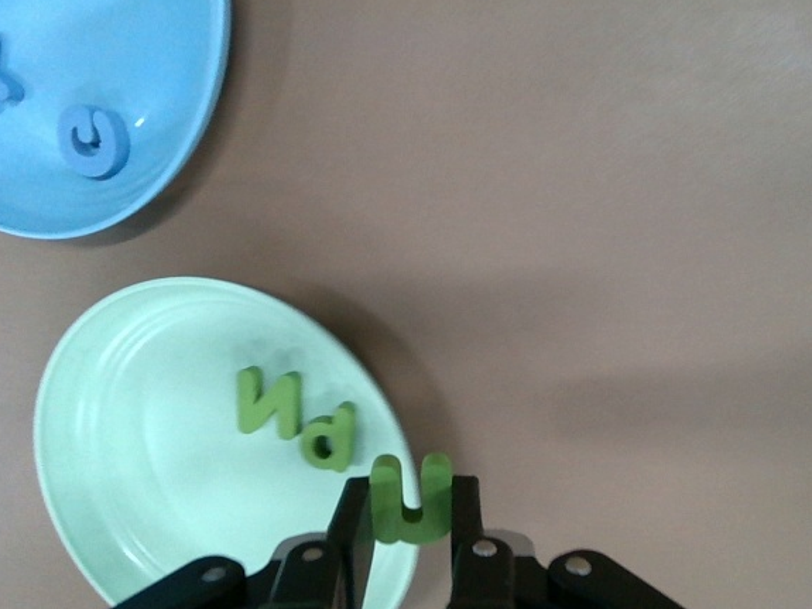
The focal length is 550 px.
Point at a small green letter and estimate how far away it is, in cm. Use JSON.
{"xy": [326, 438], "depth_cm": 25.7}
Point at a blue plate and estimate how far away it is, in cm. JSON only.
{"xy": [126, 41], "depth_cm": 24.3}
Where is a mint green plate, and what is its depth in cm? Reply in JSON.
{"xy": [154, 483], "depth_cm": 28.9}
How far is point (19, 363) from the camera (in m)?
0.300
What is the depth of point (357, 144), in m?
0.233
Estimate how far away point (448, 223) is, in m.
0.231
